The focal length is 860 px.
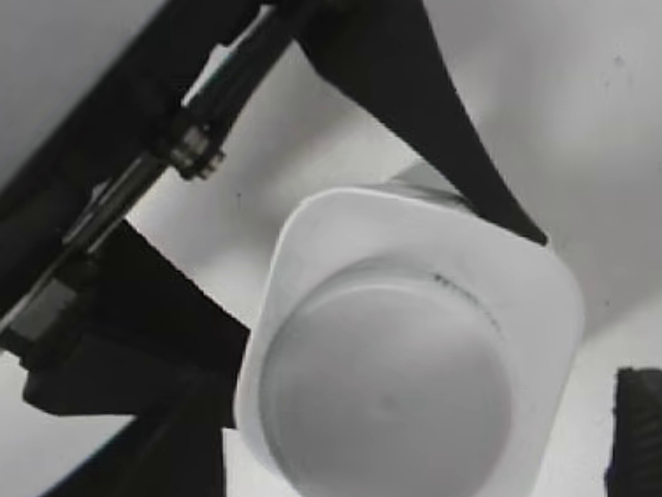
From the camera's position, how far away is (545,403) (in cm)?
15.0

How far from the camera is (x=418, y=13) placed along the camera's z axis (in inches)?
6.09

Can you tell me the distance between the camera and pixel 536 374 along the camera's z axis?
148 mm

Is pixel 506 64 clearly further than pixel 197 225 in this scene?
No

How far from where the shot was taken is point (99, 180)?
0.472ft

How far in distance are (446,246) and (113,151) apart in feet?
0.190

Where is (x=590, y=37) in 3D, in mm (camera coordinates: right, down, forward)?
(71, -58, 232)

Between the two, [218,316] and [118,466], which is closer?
[118,466]

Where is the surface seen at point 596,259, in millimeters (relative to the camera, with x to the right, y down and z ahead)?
(74, 3, 236)

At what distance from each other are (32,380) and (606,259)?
15.0cm

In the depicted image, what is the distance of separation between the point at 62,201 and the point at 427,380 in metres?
0.067

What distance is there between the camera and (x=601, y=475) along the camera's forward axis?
9.45 inches

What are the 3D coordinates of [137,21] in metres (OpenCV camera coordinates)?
(-0.018, -0.021, 0.083)

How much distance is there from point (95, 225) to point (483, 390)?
0.285 feet

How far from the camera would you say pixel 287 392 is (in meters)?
0.133

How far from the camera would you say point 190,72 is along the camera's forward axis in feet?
0.479

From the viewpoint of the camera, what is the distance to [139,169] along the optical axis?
0.556 ft

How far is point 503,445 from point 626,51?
5.64 inches

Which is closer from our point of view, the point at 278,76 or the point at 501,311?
the point at 501,311

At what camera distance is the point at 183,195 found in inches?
10.32

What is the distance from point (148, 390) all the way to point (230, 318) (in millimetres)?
37

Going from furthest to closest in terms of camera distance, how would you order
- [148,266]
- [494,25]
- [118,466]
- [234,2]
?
1. [494,25]
2. [148,266]
3. [234,2]
4. [118,466]

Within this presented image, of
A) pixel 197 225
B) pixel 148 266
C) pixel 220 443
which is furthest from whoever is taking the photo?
pixel 197 225
